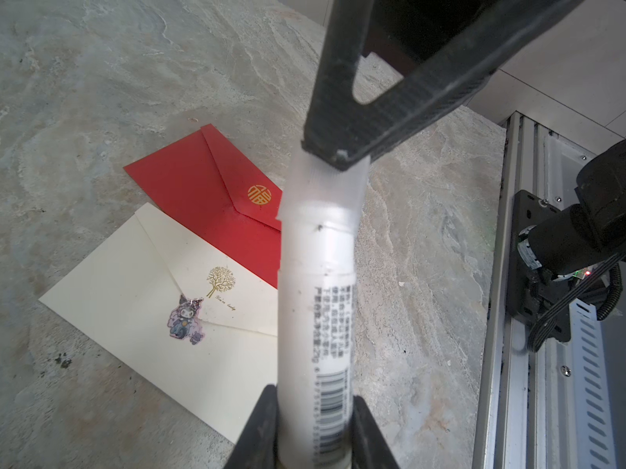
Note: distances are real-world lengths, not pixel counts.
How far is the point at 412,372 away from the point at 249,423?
21.7 centimetres

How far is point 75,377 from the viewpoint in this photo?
0.181 metres

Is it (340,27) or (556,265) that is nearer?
(340,27)

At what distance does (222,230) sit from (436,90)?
0.229 m

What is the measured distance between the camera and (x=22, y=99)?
0.282m

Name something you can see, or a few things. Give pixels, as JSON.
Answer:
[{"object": "cap", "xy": [326, 187]}]

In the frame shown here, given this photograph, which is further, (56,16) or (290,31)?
(290,31)

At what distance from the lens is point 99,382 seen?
0.601 ft

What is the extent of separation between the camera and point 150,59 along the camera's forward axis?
0.359 meters

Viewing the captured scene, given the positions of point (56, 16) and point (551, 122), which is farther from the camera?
point (551, 122)

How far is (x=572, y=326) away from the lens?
0.308 metres

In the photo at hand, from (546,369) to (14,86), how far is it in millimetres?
639

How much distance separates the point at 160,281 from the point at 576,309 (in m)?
0.468

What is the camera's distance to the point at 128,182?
266 millimetres

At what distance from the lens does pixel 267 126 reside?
1.153ft

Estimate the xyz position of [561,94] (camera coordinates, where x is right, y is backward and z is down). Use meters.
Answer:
(0.439, -0.491, -0.230)

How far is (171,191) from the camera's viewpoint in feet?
0.883

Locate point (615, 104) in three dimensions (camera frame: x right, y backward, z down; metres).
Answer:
(0.510, -0.471, -0.205)
